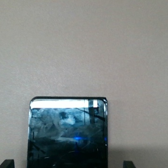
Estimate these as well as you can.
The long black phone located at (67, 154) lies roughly 12 mm from the fingertips.
